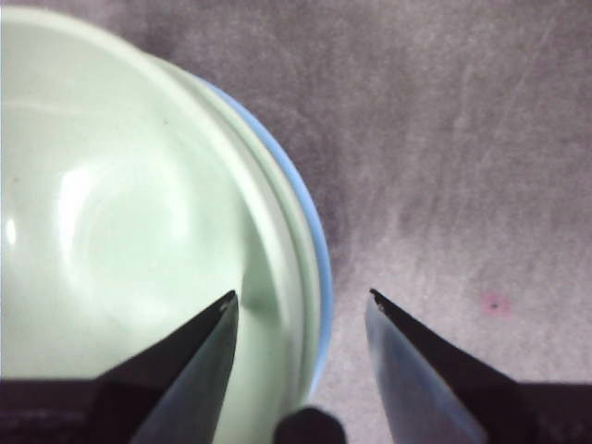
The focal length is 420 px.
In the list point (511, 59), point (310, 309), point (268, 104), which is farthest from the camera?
point (268, 104)

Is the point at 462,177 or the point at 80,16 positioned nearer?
the point at 462,177

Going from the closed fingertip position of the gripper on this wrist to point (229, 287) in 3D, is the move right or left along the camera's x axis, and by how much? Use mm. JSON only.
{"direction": "left", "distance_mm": 27}

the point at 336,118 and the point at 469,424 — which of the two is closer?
the point at 469,424

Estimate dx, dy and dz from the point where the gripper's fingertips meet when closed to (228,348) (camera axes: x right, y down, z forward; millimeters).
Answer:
(-21, 9, -19)

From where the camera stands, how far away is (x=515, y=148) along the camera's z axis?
0.152 meters

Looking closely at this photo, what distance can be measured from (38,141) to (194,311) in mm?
82

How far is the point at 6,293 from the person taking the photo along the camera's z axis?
16.0 cm

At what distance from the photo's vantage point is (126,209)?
161 millimetres

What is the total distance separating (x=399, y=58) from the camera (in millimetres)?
157

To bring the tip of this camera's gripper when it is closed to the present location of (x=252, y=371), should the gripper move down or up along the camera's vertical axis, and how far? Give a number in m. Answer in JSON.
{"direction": "down", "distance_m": 0.023}

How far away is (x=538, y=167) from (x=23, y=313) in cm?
20.0

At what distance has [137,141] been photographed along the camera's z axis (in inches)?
5.78

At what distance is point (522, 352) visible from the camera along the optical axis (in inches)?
6.28

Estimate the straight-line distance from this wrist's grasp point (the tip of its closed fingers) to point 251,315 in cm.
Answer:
2.2

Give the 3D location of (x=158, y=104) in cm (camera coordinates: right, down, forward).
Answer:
(-4.3, -3.5, 12.6)

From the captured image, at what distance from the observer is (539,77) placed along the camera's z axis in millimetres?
147

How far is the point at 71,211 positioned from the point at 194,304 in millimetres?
60

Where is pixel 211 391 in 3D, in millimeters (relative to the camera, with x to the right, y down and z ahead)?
(-23, 42, 103)

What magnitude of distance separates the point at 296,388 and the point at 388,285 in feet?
0.244

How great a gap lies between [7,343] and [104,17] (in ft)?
0.457

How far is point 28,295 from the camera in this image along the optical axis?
161 millimetres

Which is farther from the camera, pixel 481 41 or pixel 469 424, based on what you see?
pixel 481 41

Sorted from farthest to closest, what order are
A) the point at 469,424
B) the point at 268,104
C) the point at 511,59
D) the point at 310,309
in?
the point at 268,104 > the point at 511,59 > the point at 310,309 > the point at 469,424

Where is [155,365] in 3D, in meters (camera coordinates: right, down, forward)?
(-0.030, 0.029, 0.084)

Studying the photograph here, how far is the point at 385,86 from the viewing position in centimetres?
15.9

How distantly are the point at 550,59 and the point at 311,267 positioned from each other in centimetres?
11.4
